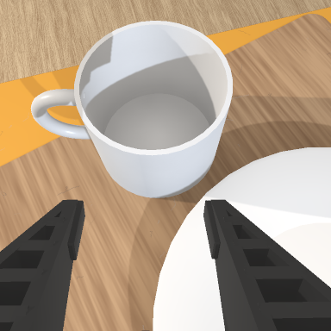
nearer the camera? the spot at 89,154 or the spot at 157,45
Answer: Should be the spot at 157,45.
nearer the camera? the mug at 148,105 or the spot at 121,47
Answer: Should be the spot at 121,47.
Check whether the distance from the camera to the spot at 305,215 exceeds 20 cm. Return a boolean.
Answer: True
